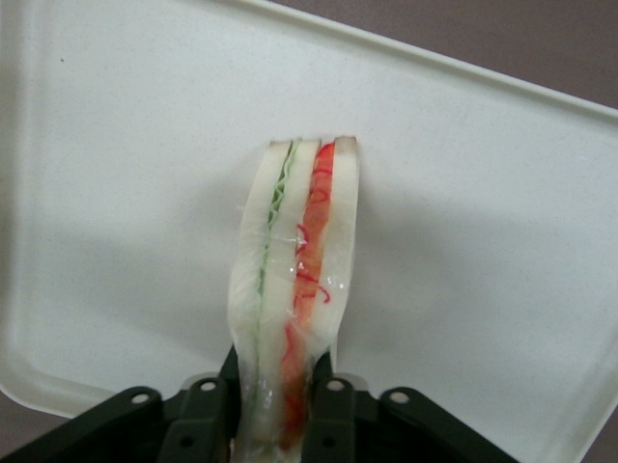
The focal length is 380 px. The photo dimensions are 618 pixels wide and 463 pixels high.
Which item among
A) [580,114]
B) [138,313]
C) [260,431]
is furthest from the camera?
[138,313]

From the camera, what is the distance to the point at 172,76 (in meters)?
0.192

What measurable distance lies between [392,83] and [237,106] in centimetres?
8.1

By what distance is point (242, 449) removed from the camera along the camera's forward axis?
0.402 ft

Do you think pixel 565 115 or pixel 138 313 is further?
pixel 138 313

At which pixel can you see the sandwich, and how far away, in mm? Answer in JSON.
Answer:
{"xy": [294, 280], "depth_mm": 137}

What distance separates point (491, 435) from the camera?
0.809 ft

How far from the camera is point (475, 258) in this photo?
8.37 inches

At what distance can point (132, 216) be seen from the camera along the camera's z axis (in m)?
0.215

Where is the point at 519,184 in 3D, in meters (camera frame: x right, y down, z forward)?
(0.111, -0.028, 0.200)

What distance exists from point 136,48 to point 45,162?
82mm

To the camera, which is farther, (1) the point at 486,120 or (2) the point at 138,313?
(2) the point at 138,313

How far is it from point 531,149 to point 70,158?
249 mm

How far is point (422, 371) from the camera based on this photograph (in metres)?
0.235

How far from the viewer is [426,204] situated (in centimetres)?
20.5

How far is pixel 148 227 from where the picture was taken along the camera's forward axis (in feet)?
0.708

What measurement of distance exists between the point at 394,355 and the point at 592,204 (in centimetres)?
14.0

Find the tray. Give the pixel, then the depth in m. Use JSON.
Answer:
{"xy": [483, 242], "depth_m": 0.210}

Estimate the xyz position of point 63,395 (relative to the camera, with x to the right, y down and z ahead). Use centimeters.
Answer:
(-16.7, 10.7, 25.1)
